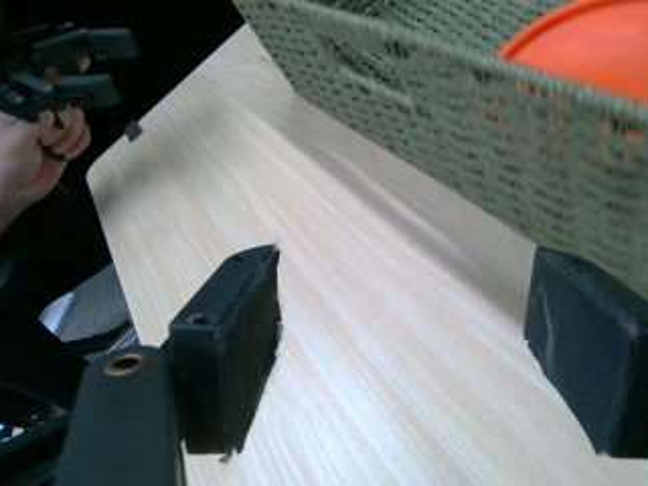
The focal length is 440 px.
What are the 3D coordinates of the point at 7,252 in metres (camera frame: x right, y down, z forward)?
(-0.333, 0.010, 0.491)

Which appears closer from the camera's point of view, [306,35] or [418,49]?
[418,49]

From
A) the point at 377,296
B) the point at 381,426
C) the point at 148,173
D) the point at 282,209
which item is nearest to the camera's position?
the point at 381,426

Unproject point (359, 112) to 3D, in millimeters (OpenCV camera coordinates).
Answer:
(27, -98, 328)

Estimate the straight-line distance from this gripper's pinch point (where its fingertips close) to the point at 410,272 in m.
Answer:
0.164

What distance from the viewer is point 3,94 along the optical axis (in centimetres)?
38.3

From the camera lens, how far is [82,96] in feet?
1.279

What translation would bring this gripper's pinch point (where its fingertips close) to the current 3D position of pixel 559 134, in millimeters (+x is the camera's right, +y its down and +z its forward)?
(68, -46, 43)

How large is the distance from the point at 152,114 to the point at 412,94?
0.477 m

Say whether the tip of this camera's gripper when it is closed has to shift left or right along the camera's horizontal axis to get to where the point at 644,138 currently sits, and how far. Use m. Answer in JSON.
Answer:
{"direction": "right", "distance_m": 0.077}

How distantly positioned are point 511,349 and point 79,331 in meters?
1.772

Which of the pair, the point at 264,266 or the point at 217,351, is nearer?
the point at 217,351

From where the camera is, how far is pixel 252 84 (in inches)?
20.22

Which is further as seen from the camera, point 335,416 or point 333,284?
point 333,284

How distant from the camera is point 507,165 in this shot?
0.203 metres

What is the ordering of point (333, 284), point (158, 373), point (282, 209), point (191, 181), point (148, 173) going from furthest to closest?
point (148, 173) > point (191, 181) > point (282, 209) > point (333, 284) > point (158, 373)

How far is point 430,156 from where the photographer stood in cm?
27.6

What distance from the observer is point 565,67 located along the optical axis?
262 millimetres

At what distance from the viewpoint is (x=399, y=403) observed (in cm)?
23.2

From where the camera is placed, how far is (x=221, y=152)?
465mm

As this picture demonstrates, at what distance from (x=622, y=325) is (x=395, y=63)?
0.184 metres

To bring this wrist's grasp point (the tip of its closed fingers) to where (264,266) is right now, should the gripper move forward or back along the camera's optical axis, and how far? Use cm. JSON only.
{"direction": "back", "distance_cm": 2.0}

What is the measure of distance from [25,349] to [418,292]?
0.505 metres

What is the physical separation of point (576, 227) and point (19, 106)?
425 mm

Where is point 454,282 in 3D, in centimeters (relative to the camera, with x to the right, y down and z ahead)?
(7.6, 2.3, 25.2)

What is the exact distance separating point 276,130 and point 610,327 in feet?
1.303

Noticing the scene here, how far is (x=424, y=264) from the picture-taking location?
0.883 ft
